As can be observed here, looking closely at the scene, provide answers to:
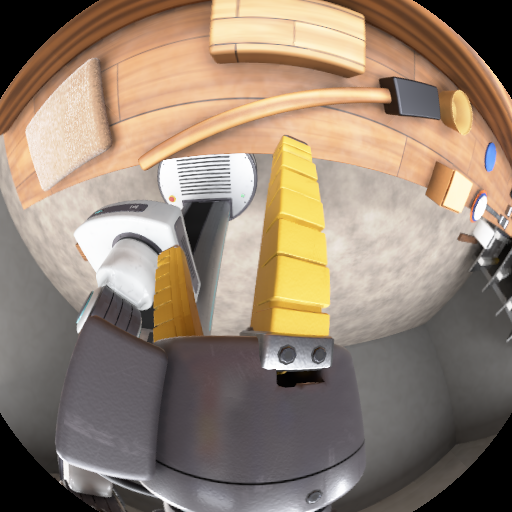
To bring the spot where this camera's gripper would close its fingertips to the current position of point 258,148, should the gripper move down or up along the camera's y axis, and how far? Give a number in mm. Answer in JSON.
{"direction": "up", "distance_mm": 168}

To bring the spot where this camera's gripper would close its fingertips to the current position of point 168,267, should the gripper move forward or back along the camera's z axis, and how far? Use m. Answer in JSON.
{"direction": "back", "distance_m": 0.021}

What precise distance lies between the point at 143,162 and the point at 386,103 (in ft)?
1.45

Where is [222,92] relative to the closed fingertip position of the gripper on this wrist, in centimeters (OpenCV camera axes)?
(-5.0, -24.4, 6.0)

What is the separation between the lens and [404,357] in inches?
119.97

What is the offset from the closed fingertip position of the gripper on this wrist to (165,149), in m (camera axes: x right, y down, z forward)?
(-0.144, -0.159, 0.094)

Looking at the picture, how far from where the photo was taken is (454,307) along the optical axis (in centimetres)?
259.5

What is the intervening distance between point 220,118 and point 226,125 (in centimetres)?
1.5

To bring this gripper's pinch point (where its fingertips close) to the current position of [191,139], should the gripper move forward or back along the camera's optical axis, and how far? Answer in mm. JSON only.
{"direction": "forward", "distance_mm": 89}

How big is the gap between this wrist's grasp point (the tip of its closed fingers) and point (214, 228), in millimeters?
635

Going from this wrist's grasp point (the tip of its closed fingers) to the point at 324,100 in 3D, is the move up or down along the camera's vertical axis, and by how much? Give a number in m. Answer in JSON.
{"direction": "up", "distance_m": 0.219}

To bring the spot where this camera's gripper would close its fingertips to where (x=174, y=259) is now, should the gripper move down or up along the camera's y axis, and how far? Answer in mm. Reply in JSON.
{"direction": "down", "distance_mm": 18}

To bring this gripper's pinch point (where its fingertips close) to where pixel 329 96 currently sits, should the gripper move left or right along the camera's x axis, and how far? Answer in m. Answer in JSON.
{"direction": "right", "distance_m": 0.114}

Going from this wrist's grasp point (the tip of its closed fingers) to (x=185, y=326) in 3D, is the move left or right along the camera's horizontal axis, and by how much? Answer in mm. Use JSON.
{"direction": "left", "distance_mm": 33}

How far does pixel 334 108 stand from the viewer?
0.703 ft

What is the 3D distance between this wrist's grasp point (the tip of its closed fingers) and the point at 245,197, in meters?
0.87

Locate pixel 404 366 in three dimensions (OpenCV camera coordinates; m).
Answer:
(3.765, 2.801, 2.865)

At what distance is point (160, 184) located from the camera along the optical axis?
868 millimetres

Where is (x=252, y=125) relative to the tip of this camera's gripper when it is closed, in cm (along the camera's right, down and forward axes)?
(-0.2, -19.9, 10.3)
